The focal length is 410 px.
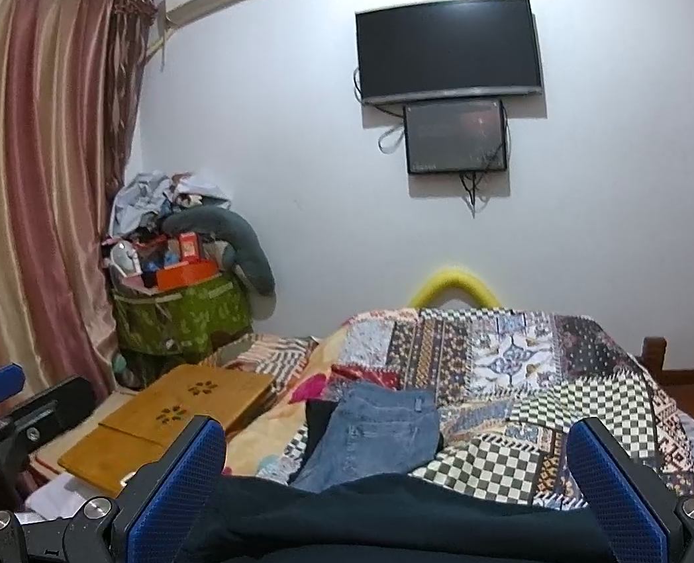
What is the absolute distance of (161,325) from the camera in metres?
1.704

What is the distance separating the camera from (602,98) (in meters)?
1.301

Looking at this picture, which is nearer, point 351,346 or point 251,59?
point 351,346

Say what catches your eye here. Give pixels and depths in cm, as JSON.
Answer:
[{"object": "smaller screen", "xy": [456, 135], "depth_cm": 148.4}, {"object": "dark television", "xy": [449, 49], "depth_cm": 140.5}]

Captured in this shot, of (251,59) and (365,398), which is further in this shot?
(251,59)

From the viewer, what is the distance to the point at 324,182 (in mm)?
1787

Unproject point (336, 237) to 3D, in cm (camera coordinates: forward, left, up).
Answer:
(182.9, 4.7, 19.5)

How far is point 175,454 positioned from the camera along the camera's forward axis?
0.309 ft

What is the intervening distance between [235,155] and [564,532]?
1.965m

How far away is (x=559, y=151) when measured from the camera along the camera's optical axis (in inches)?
56.06

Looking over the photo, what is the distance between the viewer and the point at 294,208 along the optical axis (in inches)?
73.25

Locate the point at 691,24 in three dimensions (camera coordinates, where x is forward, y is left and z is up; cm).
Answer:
(103.3, -144.4, 119.1)

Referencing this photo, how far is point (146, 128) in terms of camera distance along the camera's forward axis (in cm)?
204.0

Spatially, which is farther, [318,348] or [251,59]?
[251,59]

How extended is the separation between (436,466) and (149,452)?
0.581m

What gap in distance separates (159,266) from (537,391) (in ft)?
5.420

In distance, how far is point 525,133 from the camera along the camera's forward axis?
4.771 feet

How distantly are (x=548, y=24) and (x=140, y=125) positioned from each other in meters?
2.149
